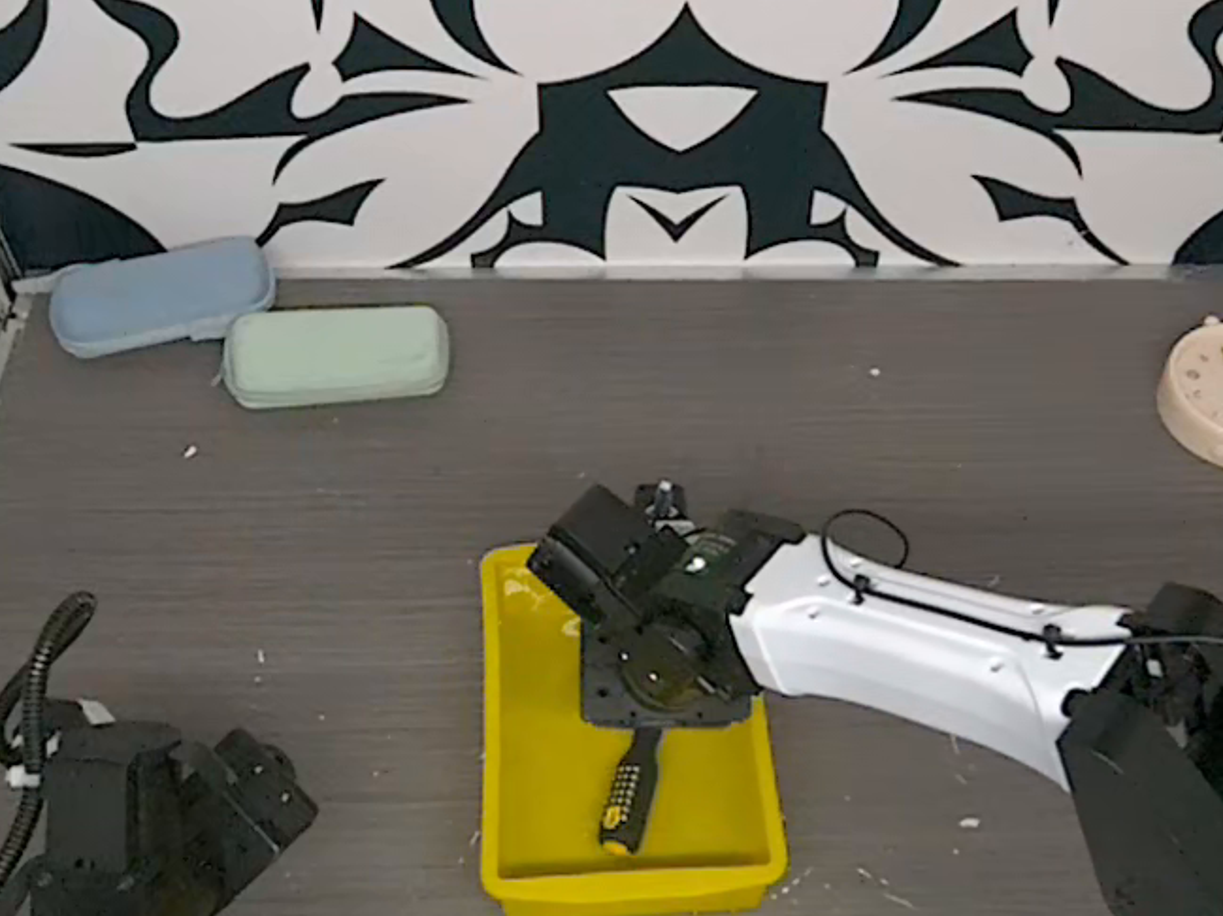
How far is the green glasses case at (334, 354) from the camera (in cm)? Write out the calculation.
True span: about 19.1 cm
Edges: (216, 364), (453, 344)
Span in the image = sqrt((453 - 216)^2 + (364 - 344)^2) = 238 px
Focal length: about 1430 px
Distance from the camera = focal length * true span / span in the image = 1430 * 19.1 / 238 = 114.8 cm
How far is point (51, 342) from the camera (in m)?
1.163
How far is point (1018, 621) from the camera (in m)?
0.584
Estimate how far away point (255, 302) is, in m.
1.181
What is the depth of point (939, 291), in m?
1.268
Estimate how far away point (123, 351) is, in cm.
117.2
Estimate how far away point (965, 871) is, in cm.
90.6
